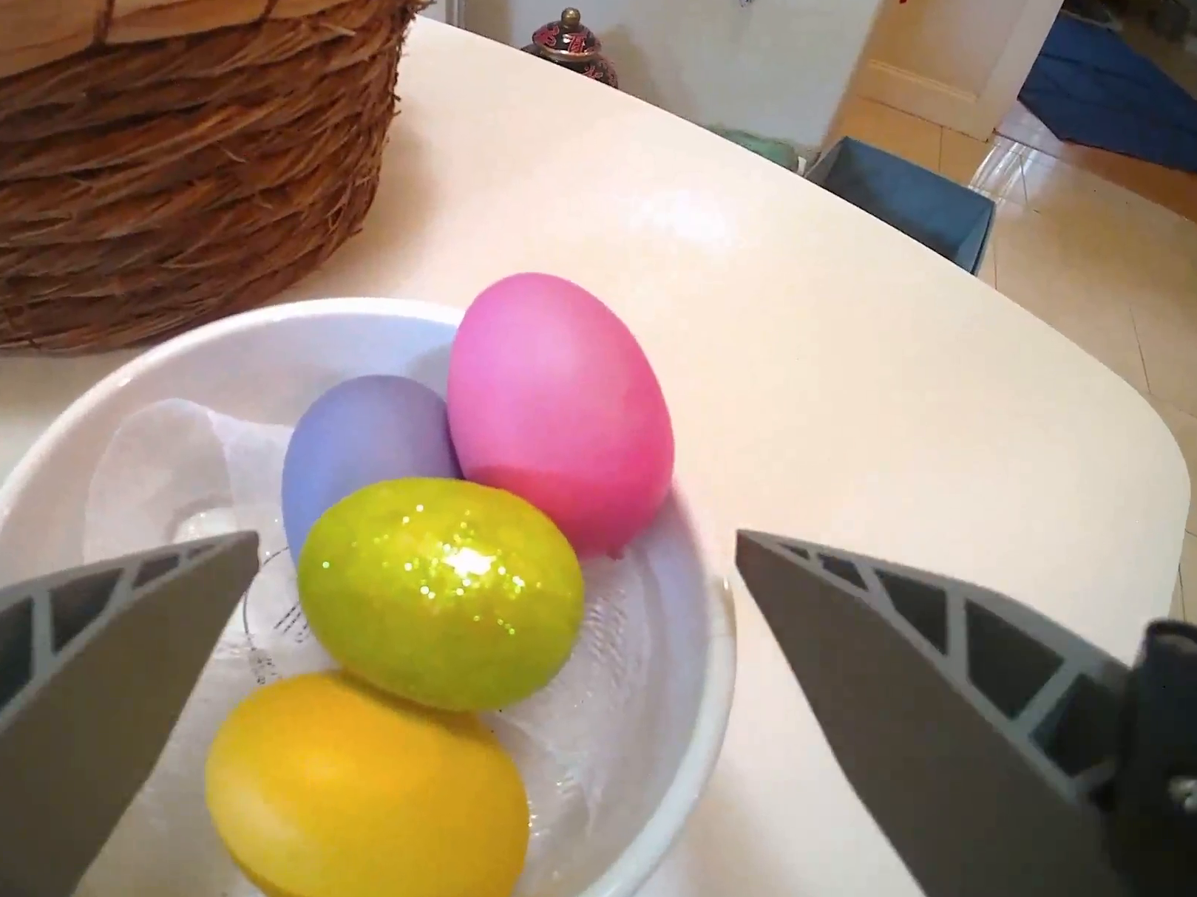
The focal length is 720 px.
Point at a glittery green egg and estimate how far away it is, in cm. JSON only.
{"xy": [442, 586], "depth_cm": 9.8}
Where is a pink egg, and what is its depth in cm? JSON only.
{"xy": [554, 397], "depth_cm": 12.5}
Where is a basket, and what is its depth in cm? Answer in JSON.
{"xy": [80, 138], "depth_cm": 16.6}
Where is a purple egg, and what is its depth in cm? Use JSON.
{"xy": [376, 428], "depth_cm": 14.3}
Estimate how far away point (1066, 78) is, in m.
2.74
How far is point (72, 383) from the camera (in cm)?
21.5
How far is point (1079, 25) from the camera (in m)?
3.27
